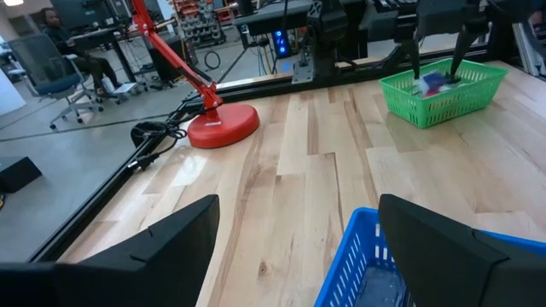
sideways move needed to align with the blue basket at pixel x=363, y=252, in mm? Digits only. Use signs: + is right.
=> +66
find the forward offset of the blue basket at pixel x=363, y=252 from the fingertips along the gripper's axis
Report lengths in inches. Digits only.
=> 4.0
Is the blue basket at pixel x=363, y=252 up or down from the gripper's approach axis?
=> down
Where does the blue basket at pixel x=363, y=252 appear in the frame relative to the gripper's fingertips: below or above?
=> below
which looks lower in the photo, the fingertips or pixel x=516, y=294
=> pixel x=516, y=294
